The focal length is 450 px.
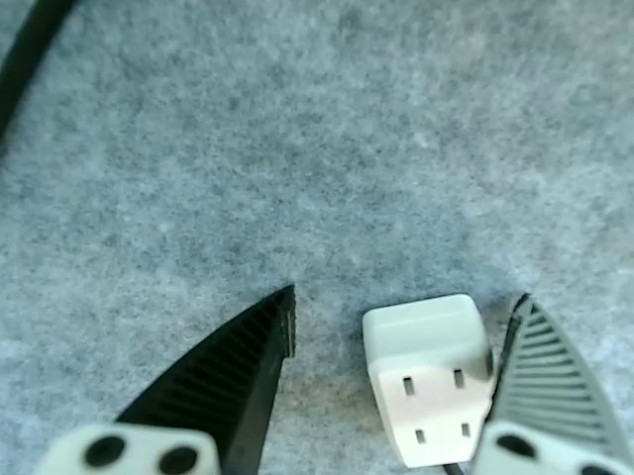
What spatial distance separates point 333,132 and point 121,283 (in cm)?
6.9

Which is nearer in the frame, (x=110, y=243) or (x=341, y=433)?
(x=110, y=243)

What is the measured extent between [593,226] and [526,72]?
0.04 m

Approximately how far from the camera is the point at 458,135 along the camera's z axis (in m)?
0.10

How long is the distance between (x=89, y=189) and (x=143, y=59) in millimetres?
34

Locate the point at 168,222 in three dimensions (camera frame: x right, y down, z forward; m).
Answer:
(-0.037, -0.004, 0.110)

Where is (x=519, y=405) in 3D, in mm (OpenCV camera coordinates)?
(37, 31, 83)

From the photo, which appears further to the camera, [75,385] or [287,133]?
[75,385]

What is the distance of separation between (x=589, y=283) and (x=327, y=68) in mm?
87

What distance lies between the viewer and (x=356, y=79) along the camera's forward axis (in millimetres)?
94

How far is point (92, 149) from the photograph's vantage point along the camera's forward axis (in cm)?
10.2

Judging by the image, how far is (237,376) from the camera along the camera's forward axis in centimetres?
9.4

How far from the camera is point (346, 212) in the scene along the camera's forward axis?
0.11m

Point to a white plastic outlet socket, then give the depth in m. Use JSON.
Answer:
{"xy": [428, 371], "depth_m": 0.106}

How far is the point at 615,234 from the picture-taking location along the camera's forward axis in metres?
0.11

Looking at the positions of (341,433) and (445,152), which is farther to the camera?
(341,433)

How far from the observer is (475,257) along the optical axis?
114 mm

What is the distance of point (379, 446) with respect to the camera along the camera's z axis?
14.8cm
